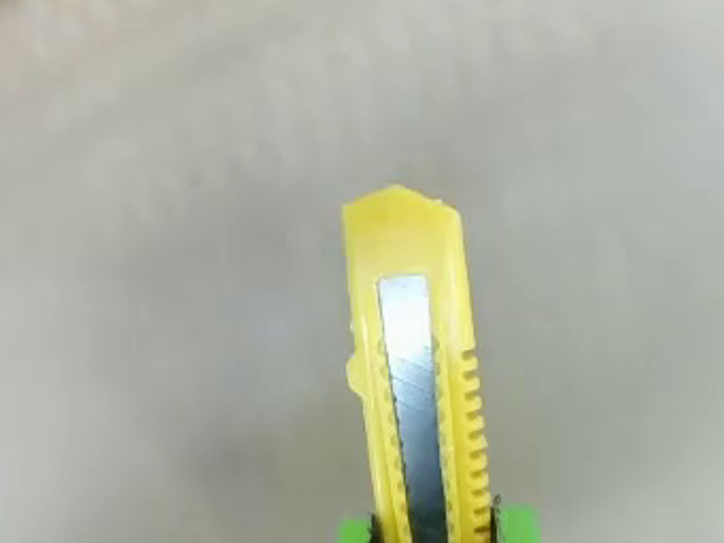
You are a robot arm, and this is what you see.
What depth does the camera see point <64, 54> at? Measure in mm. about 225 millimeters
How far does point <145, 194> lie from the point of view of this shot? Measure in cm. about 23.3 centimeters
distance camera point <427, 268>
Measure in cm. about 13.5 centimeters
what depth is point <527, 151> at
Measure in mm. about 224 millimeters
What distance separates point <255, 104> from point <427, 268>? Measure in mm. about 111 millimeters
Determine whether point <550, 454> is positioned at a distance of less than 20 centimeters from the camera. no
